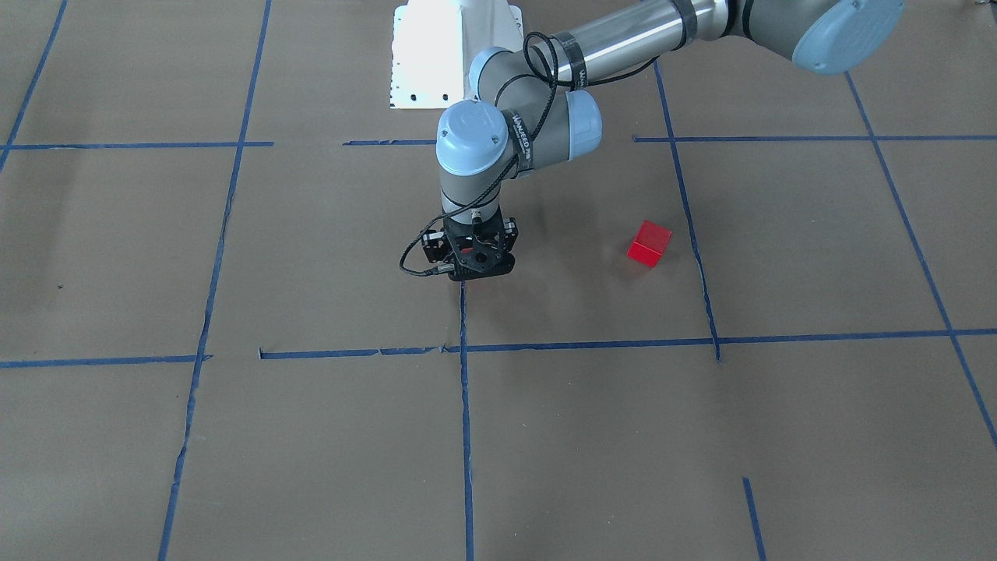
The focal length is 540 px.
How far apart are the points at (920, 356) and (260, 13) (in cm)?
137.2
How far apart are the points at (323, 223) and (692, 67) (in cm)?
79.7
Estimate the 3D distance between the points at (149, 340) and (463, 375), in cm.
47.8
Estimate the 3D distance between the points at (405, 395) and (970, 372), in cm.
88.6
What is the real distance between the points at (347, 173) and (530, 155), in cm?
47.0
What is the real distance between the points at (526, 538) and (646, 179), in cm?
63.5
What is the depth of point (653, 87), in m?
1.066
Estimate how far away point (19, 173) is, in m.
0.923
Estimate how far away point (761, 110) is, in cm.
106.0
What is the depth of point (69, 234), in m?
0.885
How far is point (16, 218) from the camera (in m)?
0.889
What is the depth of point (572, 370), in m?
0.829
